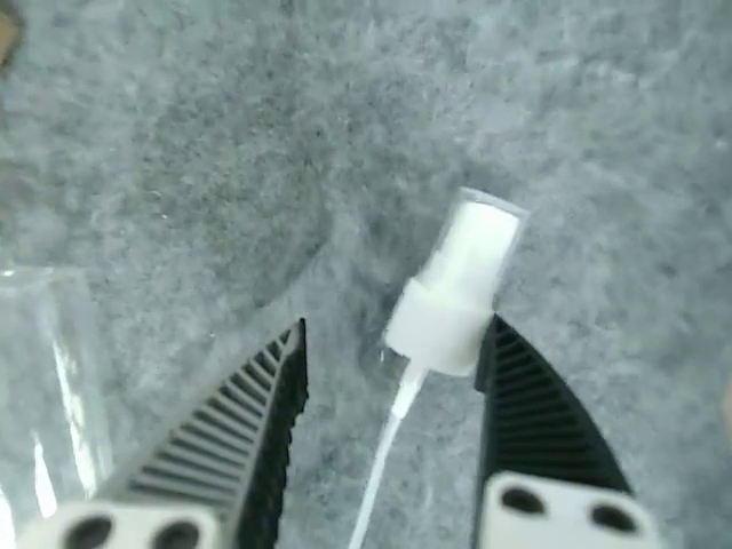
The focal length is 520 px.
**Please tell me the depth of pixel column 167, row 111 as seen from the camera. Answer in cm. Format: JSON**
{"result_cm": 14.8}

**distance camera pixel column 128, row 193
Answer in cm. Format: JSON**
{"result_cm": 14.9}

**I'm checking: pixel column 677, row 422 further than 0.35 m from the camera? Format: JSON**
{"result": false}

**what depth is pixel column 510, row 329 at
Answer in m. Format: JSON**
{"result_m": 0.123}

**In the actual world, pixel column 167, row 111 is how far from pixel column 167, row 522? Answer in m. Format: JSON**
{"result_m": 0.115}

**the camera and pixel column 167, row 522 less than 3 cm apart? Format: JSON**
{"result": false}

